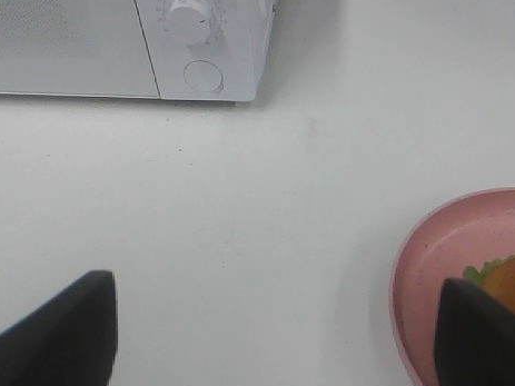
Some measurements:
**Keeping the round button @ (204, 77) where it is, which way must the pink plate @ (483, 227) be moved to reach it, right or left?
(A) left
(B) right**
A

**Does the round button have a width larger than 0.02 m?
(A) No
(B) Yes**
B

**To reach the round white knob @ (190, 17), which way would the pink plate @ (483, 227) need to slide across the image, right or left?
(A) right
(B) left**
B

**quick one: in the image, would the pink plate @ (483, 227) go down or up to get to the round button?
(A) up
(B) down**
A

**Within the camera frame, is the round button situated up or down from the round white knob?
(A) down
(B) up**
A

